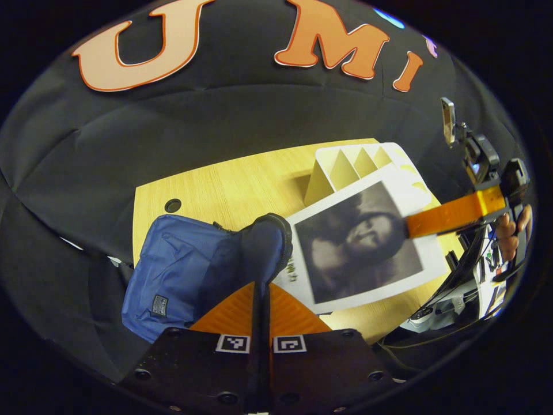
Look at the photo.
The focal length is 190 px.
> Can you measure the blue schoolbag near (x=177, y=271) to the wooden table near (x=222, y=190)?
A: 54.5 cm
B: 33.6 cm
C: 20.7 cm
B
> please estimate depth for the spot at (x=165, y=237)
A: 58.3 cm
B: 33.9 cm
B
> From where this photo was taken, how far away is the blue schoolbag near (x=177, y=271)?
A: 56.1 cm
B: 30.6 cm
B
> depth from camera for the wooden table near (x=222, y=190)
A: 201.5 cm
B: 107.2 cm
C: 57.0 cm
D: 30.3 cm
C
